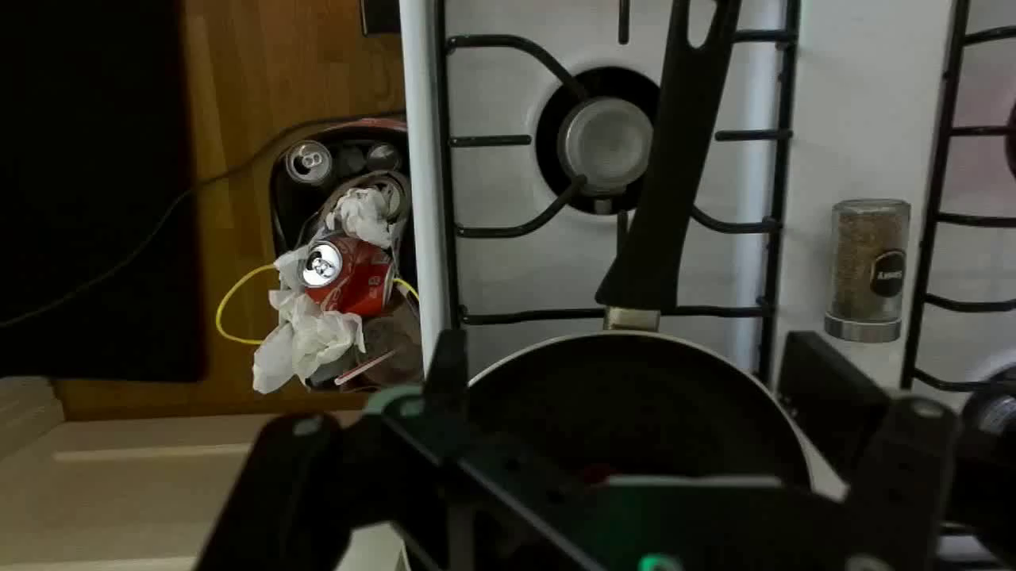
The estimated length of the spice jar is 9 centimetres.
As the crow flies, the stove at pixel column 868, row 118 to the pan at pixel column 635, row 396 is 24 centimetres.
